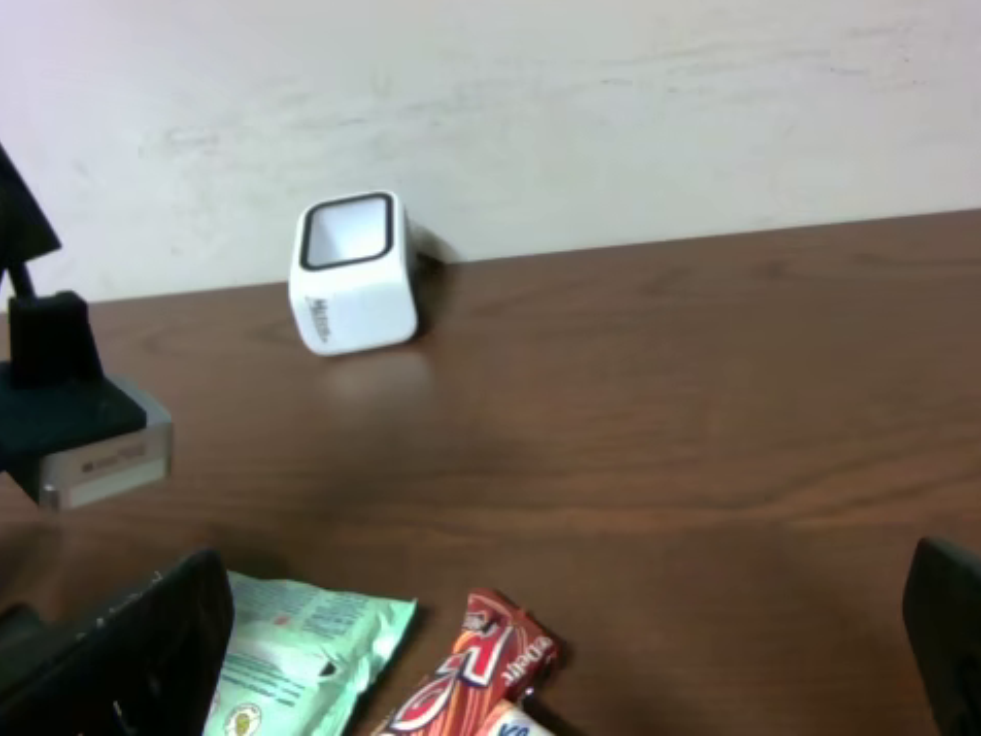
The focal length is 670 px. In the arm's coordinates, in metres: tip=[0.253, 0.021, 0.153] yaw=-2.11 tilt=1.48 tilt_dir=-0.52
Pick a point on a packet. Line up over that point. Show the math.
Packet: pixel (297, 654)
Where the gripper would land: below the picture
Offset right in the picture ≈ -0.124 m
Offset up in the picture ≈ 0.098 m
Picture right, in the arm's axes = (cos(yaw), sin(yaw)) = (cos(-2.11), sin(-2.11)) = (-0.513, -0.858)
Picture up, in the arm's axes = (-sin(yaw), cos(yaw)) = (0.858, -0.513)
Move = offset right × picture right + offset up × picture up = -0.124 × (-0.513, -0.858) + 0.098 × (0.858, -0.513) = (0.148, 0.056) m
New position = tip + move = (0.253, 0.021) + (0.148, 0.056) = (0.401, 0.077) m
Length of the move = √(0.148² + 0.056²) = 0.158 m
Lined up already (within 0.02 m)? 0.158 ≥ 0.02, so no
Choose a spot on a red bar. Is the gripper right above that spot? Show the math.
Red bar: pixel (477, 675)
Where the gripper would land: below the picture
Offset right in the picture ≈ -0.053 m
Offset up in the picture ≈ 0.085 m
Picture right, in the arm's axes = (cos(yaw), sin(yaw)) = (cos(-2.11), sin(-2.11)) = (-0.513, -0.858)
Picture up, in the arm's axes = (-sin(yaw), cos(yaw)) = (0.858, -0.513)
Move = offset right × picture right + offset up × picture up = -0.053 × (-0.513, -0.858) + 0.085 × (0.858, -0.513) = (0.100, 0.002) m
New position = tip + move = (0.253, 0.021) + (0.100, 0.002) = (0.353, 0.023) m
Length of the move = √(0.100² + 0.002²) = 0.100 m
Lined up (within 0.02 m)? 0.100 ≥ 0.02, so no
